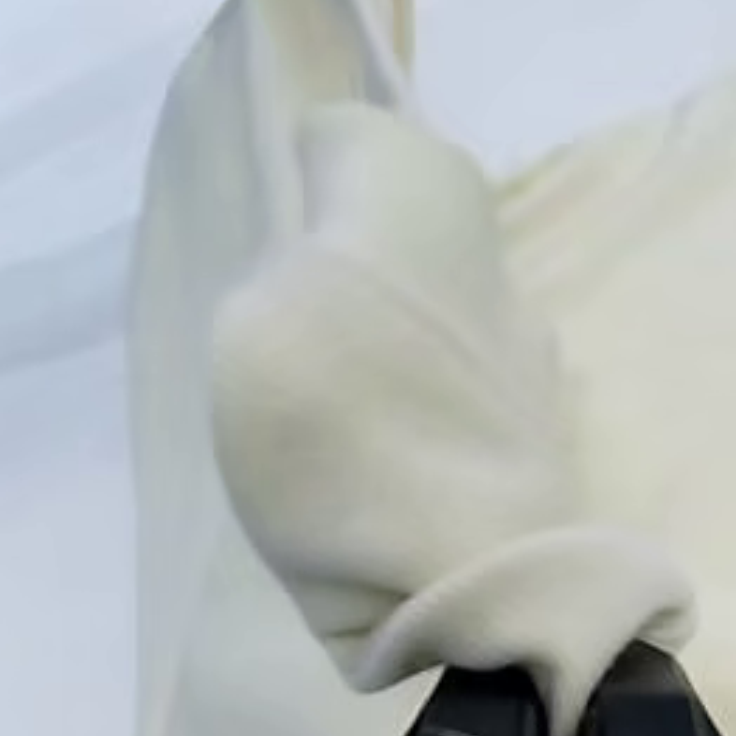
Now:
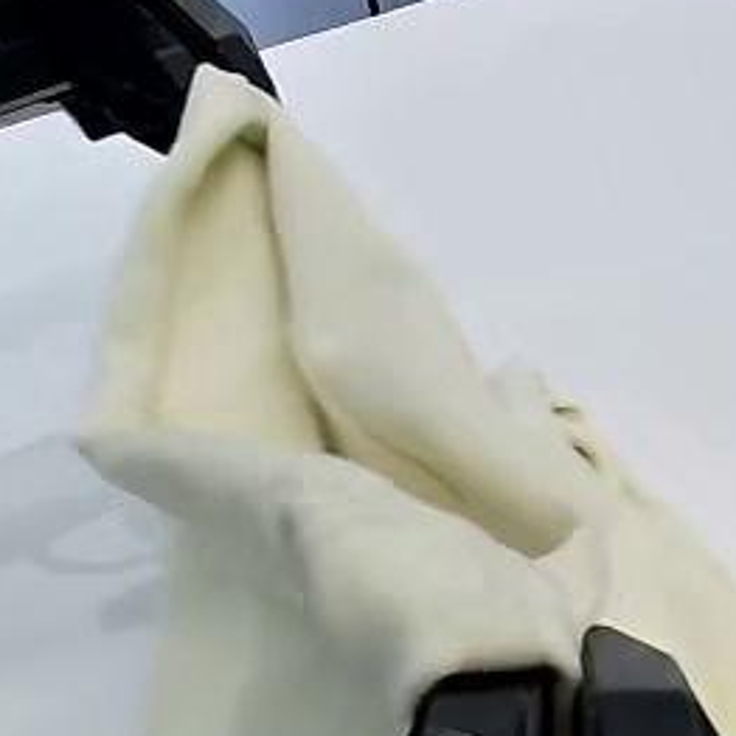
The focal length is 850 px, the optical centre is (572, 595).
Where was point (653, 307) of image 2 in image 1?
out of view
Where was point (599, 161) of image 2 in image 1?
out of view
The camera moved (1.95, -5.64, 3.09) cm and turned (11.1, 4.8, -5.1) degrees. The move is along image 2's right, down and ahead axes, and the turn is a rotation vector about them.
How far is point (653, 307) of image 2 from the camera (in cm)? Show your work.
In image 1: out of view, so can't triangulate
Depth by eye ~ 34.4 cm
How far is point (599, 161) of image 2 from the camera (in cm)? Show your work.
In image 1: out of view, so can't triangulate
Depth by eye ~ 44.6 cm
